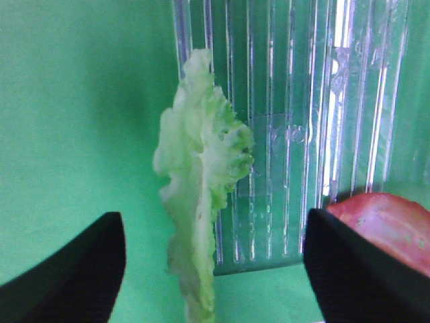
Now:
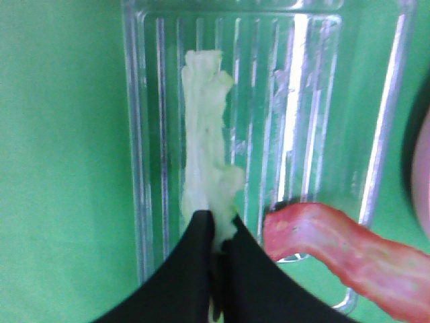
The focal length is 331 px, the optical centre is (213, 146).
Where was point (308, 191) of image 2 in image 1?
[373, 180]
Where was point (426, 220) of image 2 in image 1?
out of view
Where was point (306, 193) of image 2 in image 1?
[371, 183]
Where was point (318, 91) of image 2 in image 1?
[385, 68]
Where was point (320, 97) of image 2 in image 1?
[388, 75]
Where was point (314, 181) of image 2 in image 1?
[381, 169]
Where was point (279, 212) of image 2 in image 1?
[341, 203]
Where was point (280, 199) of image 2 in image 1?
[342, 189]
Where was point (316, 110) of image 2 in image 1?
[383, 90]
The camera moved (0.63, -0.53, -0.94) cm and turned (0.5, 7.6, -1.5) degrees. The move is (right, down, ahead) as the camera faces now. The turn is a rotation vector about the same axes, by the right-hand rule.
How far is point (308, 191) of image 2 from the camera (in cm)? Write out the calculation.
Same point in image 1: (373, 180)
Lens distortion: small
Without the rotation = (373, 180) rotated by (-0.5, -7.6, 1.5) degrees = (321, 184)
Shift in x = 321 - 308 = 13 px
Pixels from centre = 321 - 213 = 108 px
Depth = (focal length * move right - pixels from centre * move ahead) / shift = (331 * 0.63 - 108 * (-0.94)) / 13 = (208.53 - (-101.52)) / 13 = 310.05 / 13 = 23.9 cm
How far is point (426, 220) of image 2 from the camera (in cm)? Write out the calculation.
Same point in image 1: out of view, so can't triangulate
Depth by eye ≈ 23.8 cm
